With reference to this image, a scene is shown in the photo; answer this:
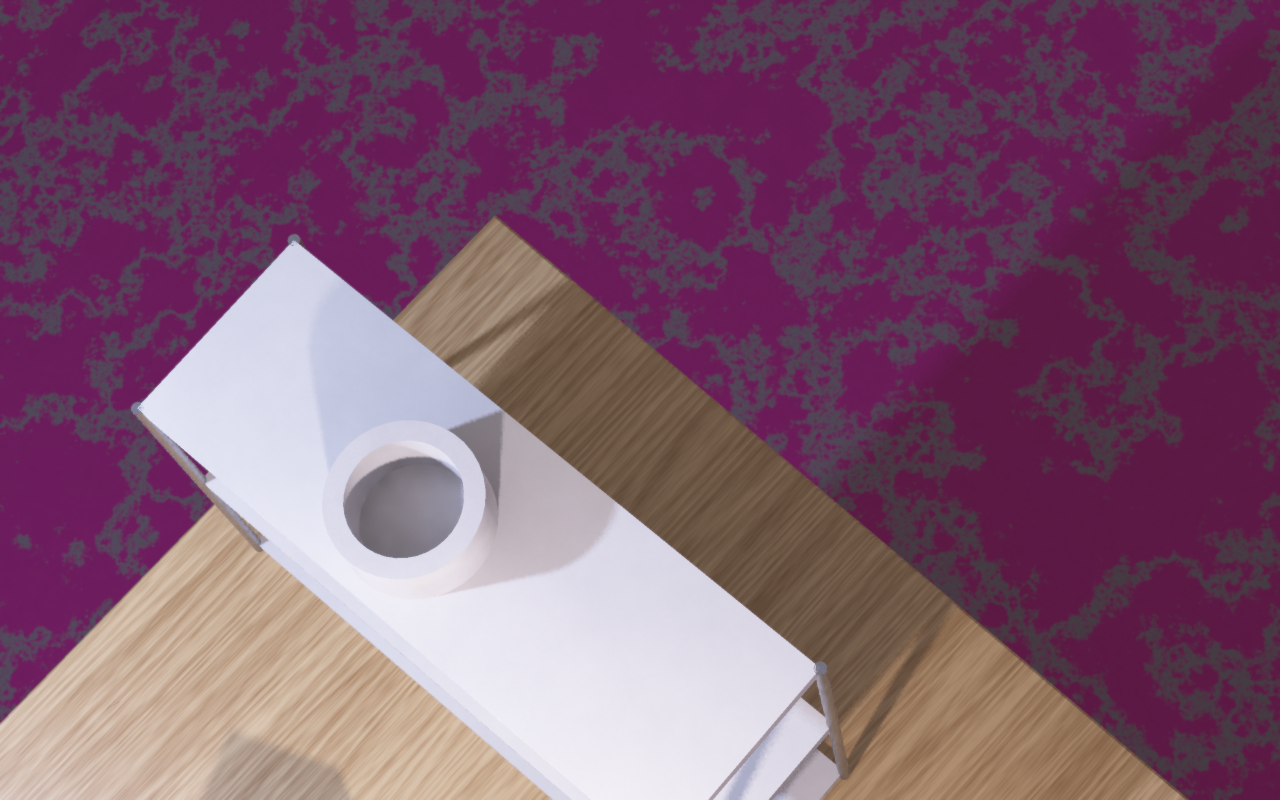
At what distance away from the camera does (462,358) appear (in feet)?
7.046

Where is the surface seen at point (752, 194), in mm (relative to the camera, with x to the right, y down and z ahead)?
(129, -235, 3185)

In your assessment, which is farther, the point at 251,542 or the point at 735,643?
the point at 251,542

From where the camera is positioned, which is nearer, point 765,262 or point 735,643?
point 735,643

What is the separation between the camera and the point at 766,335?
123.11 inches

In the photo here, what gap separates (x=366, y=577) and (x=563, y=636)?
0.127 metres

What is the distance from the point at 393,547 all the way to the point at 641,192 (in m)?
1.491

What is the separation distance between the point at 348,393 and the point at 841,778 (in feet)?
1.580

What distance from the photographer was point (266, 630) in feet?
6.870

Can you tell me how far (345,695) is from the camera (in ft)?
6.793

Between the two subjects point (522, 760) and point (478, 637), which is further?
point (522, 760)

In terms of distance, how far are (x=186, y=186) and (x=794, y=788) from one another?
1.523 metres

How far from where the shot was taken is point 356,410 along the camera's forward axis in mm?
1790

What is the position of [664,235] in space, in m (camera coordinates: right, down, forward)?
(0.028, -0.188, 3.181)

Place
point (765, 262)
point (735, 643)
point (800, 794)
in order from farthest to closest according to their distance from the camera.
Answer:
1. point (765, 262)
2. point (800, 794)
3. point (735, 643)

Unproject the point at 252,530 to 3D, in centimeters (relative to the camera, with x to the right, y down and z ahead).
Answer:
(-29.0, 9.8, 208.2)

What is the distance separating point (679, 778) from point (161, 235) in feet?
5.655

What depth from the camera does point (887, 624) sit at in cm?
204.1

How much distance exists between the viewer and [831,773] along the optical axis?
1.997 m

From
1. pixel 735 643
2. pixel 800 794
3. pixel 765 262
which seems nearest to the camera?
pixel 735 643

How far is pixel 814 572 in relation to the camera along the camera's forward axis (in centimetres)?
206.0

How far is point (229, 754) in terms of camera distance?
206.6 cm

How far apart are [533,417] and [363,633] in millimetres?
210
